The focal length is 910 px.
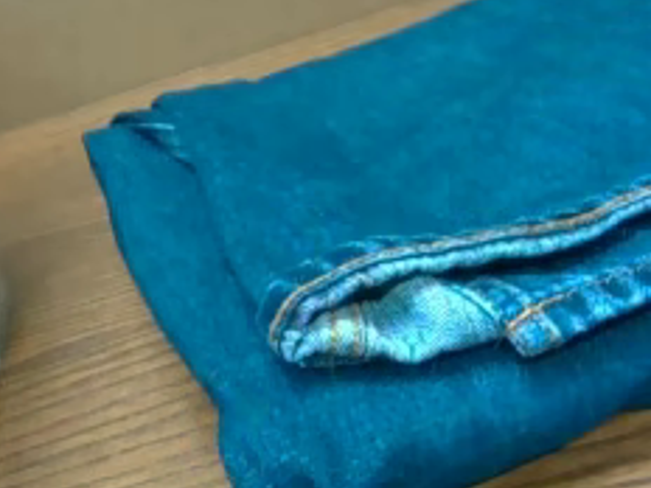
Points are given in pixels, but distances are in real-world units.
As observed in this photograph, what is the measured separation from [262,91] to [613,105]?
0.162 meters

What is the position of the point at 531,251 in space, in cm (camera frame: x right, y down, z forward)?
(6.0, 0.2, 28.8)

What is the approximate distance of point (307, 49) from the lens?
60.5cm

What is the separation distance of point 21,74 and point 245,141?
0.297 meters

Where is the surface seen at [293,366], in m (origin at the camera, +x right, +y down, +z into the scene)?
(-0.011, 0.037, 0.277)

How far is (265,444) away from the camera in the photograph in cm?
26.4

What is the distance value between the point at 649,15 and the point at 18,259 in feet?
1.056

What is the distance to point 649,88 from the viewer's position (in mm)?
373

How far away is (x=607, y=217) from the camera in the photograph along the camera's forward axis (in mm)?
301

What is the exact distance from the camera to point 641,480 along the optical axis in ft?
0.944

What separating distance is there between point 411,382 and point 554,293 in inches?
1.88

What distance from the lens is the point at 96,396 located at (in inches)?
14.28

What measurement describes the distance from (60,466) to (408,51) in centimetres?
25.9

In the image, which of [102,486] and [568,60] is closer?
[102,486]

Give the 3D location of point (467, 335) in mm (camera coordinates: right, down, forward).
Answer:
(39, 27, 273)

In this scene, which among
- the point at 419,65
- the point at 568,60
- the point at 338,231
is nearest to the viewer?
the point at 338,231

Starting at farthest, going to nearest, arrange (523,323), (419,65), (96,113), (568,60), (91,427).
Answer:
(96,113) > (419,65) > (568,60) > (91,427) > (523,323)

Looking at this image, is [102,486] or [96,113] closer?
[102,486]

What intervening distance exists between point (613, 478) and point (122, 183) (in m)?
0.214

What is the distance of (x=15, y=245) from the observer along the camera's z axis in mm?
474

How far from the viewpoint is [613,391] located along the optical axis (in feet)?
0.929

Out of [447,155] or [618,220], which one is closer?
[618,220]

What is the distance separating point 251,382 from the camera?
27.6 cm
